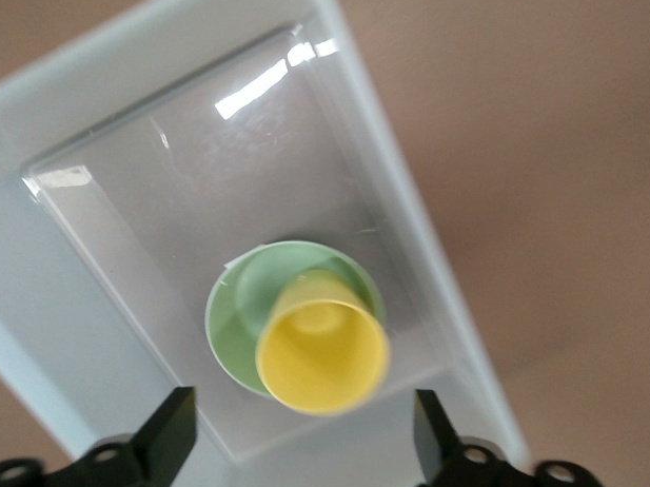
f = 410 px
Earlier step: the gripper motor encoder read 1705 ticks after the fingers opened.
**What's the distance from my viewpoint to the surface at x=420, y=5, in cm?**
27.3 cm.

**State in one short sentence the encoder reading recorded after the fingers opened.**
The encoder read 1705 ticks.

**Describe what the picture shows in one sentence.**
A yellow cup rests in a pale green bowl inside a clear plastic bin on a brown surface, with two black gripper fingers at the bottom edge.

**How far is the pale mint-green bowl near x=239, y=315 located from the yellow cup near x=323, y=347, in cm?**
7.3 cm.

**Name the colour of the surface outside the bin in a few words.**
Tan brown

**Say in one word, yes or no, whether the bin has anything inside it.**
Yes

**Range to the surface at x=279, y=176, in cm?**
29.9 cm.

